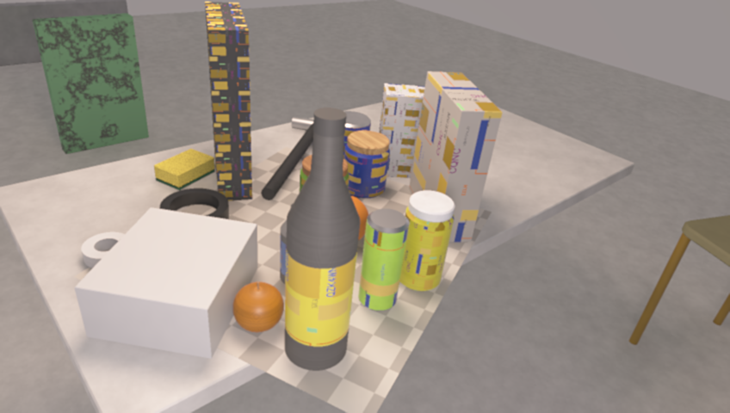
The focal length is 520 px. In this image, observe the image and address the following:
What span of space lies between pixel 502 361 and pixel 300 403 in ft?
2.04

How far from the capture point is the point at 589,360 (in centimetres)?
162.5

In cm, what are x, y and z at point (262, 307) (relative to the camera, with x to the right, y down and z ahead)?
(-12.1, 11.9, 61.4)

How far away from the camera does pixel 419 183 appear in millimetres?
925

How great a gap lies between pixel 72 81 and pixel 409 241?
217.6 centimetres

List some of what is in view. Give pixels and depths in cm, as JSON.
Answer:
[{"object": "sponge", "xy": [184, 169], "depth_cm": 91.3}, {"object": "box", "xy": [454, 145], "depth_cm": 75.6}, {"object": "hammer", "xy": [291, 159], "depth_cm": 99.6}]

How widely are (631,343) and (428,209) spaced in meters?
1.37

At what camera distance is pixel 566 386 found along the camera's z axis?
152.6 cm

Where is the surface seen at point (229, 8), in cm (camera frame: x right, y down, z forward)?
(-22.5, -33.0, 86.7)

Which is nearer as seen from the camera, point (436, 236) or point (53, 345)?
point (436, 236)

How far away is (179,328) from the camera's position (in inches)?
23.01

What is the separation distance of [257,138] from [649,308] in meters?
1.31

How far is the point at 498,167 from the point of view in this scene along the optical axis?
3.643ft

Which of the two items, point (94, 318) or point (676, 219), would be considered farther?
point (676, 219)

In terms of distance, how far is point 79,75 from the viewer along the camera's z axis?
7.574 feet

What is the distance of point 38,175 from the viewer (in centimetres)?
224.9

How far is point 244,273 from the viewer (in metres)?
0.68

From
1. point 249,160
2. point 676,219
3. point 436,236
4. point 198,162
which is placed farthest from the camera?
point 676,219
